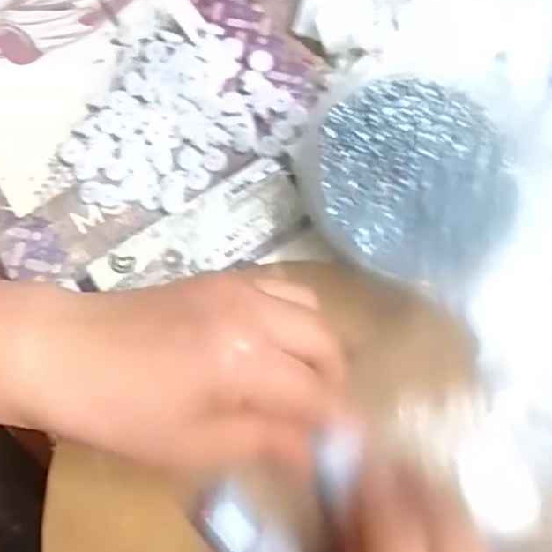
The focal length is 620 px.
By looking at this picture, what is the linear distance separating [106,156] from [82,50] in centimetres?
6.9

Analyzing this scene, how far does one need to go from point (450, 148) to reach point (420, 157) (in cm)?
1.4

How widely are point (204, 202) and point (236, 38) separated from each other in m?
0.10

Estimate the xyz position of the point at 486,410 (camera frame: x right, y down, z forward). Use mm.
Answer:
(101, 64, 309)

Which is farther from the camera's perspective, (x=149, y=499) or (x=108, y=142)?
(x=108, y=142)

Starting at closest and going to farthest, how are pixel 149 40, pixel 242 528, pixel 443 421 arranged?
1. pixel 242 528
2. pixel 443 421
3. pixel 149 40

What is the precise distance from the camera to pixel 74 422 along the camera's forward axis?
8.95 inches

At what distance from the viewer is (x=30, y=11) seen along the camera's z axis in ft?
1.12

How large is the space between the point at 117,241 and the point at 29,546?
0.20 m

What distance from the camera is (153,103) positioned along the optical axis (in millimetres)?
326

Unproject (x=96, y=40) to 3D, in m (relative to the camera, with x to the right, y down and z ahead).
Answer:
(-0.102, -0.134, 0.338)

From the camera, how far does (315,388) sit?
25.2 centimetres

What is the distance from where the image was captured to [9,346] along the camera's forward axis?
8.81 inches

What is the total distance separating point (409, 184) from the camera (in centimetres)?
28.6

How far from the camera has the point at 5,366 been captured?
0.22 meters

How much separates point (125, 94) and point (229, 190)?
0.259 ft

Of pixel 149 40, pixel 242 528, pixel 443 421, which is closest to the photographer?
pixel 242 528

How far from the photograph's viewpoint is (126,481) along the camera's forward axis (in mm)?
281

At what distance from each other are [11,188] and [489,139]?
0.24 metres

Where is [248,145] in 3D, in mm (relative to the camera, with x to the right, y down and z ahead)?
(-15, -70, 326)

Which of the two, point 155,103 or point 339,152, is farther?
point 155,103

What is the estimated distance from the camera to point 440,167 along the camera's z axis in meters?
0.29

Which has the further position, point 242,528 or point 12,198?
point 12,198
